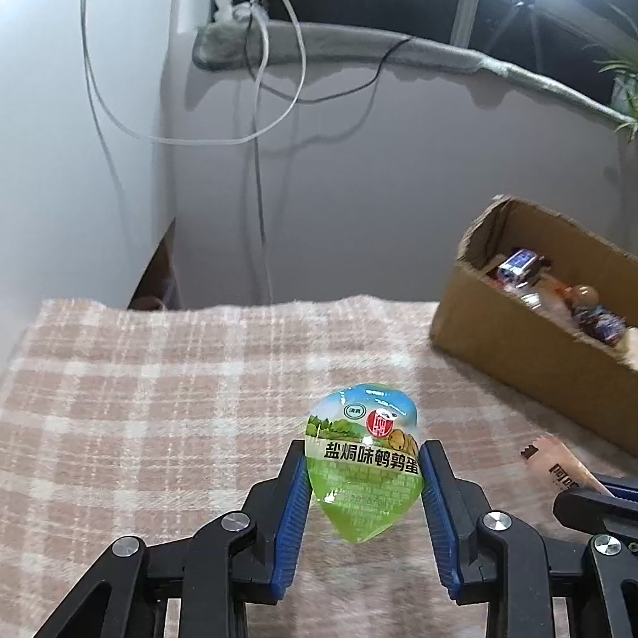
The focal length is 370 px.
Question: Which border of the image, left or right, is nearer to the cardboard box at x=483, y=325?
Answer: right

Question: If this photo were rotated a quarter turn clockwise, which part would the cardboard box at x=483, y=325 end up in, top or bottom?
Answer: bottom

